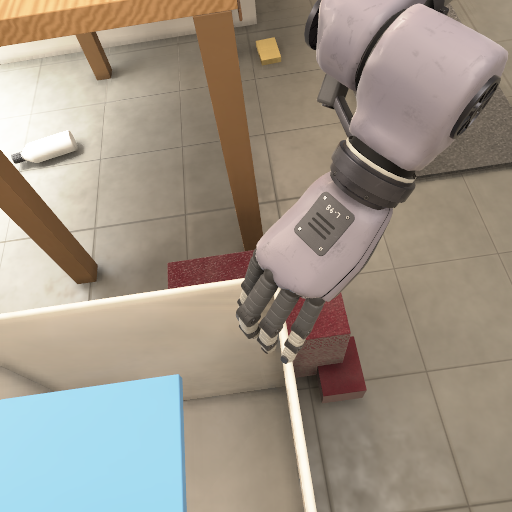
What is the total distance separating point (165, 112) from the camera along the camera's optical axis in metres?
1.68

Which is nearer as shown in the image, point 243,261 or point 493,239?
point 243,261

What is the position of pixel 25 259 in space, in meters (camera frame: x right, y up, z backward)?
(-0.733, -0.011, -1.397)

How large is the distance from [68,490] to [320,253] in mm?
378

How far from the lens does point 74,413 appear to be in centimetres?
50.7

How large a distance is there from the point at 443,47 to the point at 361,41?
0.172 ft

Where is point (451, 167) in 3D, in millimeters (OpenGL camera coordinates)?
(625, 283, -1403)

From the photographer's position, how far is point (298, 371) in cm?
104.9

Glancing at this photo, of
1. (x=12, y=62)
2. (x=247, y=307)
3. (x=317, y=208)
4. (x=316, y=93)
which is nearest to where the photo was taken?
(x=317, y=208)

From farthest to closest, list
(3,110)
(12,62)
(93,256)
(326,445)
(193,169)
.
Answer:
(12,62), (3,110), (193,169), (93,256), (326,445)

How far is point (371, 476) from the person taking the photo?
1012 millimetres

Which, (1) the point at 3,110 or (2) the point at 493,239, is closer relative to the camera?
(2) the point at 493,239

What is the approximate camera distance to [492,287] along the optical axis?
3.973 ft

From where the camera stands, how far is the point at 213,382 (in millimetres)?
1007

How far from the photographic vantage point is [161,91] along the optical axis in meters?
1.74

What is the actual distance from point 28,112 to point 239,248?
1.09 metres

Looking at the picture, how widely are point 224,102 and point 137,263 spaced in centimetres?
69.3

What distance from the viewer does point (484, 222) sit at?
1314 millimetres

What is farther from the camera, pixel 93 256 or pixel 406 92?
pixel 93 256

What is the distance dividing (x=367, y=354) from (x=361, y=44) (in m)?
0.98

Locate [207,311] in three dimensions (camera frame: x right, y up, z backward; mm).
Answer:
(-73, -83, -657)

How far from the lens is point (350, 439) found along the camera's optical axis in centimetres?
105.4

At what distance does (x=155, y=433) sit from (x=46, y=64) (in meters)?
1.91
